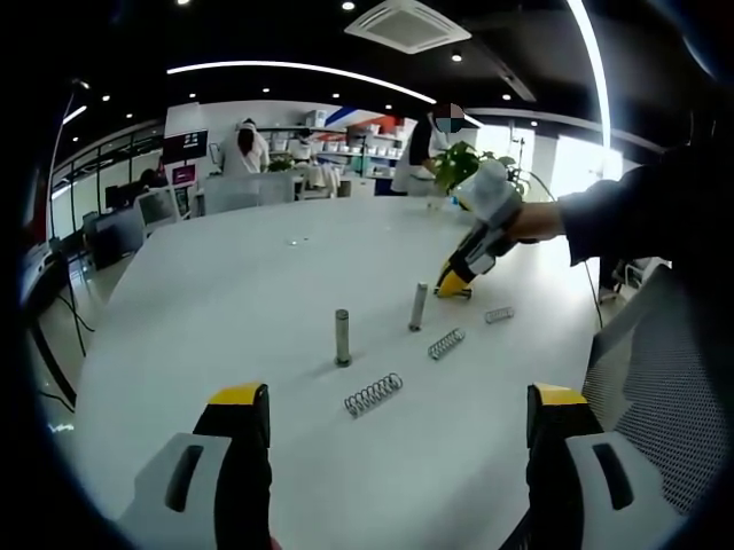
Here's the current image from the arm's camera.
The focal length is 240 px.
Question: At what distance from the camera does the spot at [458, 273] appear?
Answer: 32.5 cm.

Question: Can you tell how far the spot at [411, 423] is from the camera?
Answer: 17.2 cm.

Question: Which object, the spot at [327, 295] or the spot at [327, 210], has more distance to the camera?
Answer: The spot at [327, 210].

Question: The spot at [473, 125] or the spot at [416, 78], farther from camera?
Answer: The spot at [473, 125].

Question: Find the distance between the spot at [244, 304] and the camera.
Answer: 29.2 cm.

